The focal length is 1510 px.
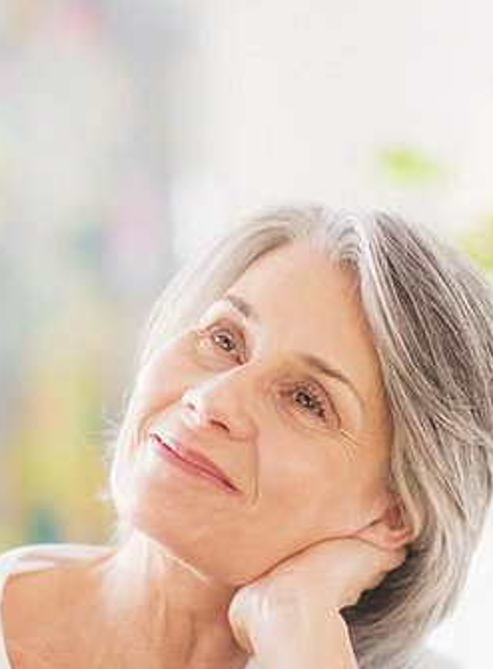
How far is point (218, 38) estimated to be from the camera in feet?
9.80

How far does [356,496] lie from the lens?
145 centimetres

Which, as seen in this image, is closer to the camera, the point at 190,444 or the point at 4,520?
the point at 190,444

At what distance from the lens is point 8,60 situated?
9.53 ft

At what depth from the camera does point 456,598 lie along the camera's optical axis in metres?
1.57

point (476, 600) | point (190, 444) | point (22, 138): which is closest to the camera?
point (190, 444)

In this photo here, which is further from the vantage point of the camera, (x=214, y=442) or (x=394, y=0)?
(x=394, y=0)

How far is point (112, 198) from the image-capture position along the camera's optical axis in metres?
2.98

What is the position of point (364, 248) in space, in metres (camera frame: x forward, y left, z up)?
(1.43, -0.11, 0.08)

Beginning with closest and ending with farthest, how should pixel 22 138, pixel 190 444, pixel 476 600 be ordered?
pixel 190 444
pixel 476 600
pixel 22 138

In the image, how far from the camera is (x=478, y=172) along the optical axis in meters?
2.67

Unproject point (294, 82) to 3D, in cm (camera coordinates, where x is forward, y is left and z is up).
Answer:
(302, -10, 50)

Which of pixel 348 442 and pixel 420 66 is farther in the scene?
pixel 420 66

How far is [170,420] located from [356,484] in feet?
0.64

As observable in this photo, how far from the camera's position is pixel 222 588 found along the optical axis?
1.45m

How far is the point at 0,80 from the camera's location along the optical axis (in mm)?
2904

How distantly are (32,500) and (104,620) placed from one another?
153cm

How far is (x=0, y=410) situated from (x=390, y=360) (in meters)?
1.64

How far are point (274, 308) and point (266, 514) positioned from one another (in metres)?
0.19

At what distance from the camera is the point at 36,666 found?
1398 millimetres

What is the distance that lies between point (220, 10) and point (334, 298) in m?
1.67

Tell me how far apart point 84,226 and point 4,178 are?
0.58 ft

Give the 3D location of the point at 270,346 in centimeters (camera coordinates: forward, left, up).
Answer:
(140, -2, -1)
